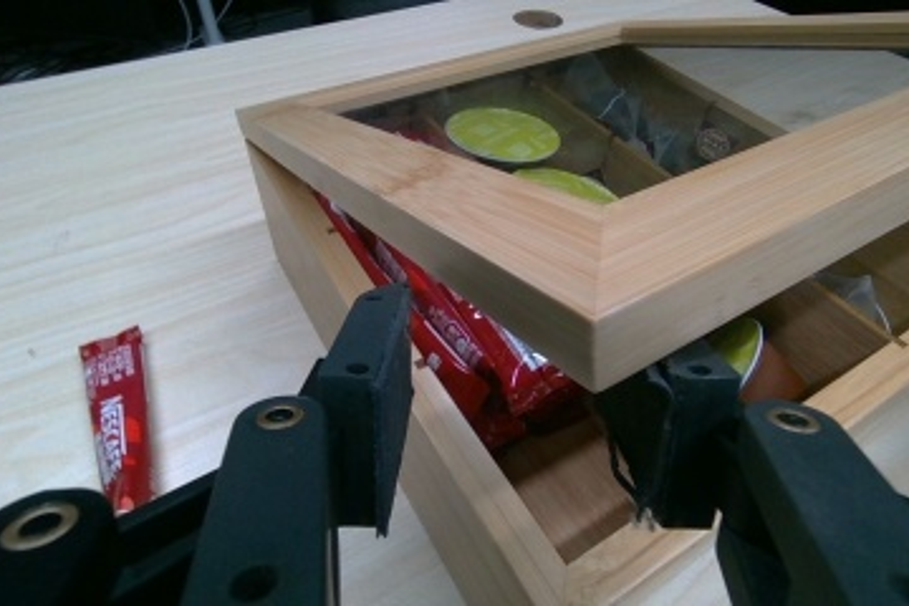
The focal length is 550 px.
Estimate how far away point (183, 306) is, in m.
0.274
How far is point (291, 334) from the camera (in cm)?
26.4
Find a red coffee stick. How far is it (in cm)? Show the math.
Location: (112, 357)
Endpoints: (91, 423), (144, 417)
Span in the image = sqrt((144 - 91)**2 + (423 - 417)**2) = 53 px
True span ~ 2.1 cm
Distance from the camera = focal length * true span / span in the image = 550 * 2.1 / 53 = 21.8 cm
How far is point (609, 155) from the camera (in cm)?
25.8
